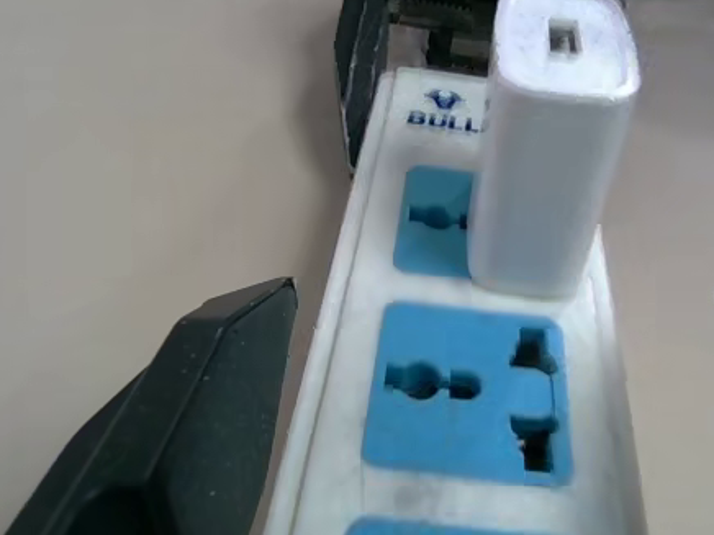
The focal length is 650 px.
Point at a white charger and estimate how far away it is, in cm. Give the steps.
Location: (552, 136)
Opposite edges: (483, 133), (620, 150)
Size in the image = √((620 − 483)² + (150 − 133)²) = 138 px
Real size ≈ 2.2 cm
Distance from the camera = focal length × real size / size in the image = 650 × 2.2 / 138 = 10.4 cm
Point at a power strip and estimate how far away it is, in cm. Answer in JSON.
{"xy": [479, 465], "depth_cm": 10.1}
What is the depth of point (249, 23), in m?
0.25
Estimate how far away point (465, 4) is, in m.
0.20
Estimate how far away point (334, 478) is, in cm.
9.9
